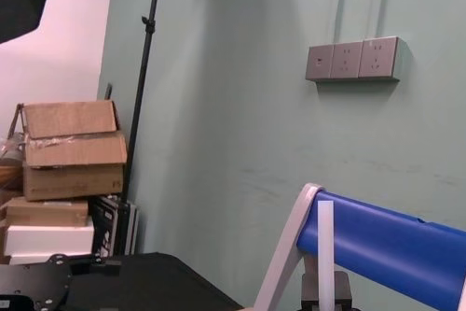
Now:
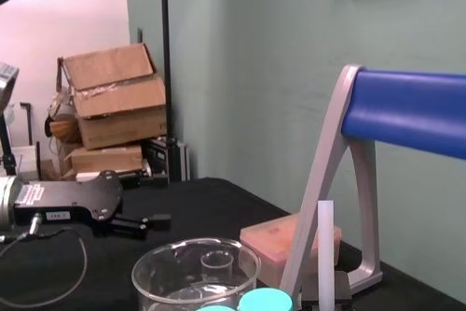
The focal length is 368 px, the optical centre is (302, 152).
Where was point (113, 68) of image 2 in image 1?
[75, 121]
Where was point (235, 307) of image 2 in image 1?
out of view
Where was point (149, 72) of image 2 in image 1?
[112, 129]
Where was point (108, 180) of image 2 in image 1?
[58, 266]
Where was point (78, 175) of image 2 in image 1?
[11, 227]
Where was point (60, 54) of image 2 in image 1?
[21, 100]
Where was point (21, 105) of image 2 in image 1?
out of view
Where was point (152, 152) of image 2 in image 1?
[99, 210]
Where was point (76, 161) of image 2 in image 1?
[13, 212]
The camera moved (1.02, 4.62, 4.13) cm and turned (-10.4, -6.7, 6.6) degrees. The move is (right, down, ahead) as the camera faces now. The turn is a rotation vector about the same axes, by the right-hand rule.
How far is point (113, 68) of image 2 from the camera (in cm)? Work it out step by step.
Same point in image 1: (75, 121)
Lens distortion: small
Without the rotation = (75, 121) rotated by (10.4, 6.7, -6.6) degrees = (120, 80)
Disparity in y = 80 − 68 = 12 px
Pixels from centre = 80 − 152 = -72 px
Depth = (focal length × move down − pixels from centre × move ahead) / disparity = (368 × 4.62 − (-72) × 4.13) / 12 = (1700.16 − (-297.36)) / 12 = 1997.52 / 12 = 166.5 cm
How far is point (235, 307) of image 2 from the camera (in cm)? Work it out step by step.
Same point in image 1: out of view, so can't triangulate
Depth by eye ≈ 24.9 cm
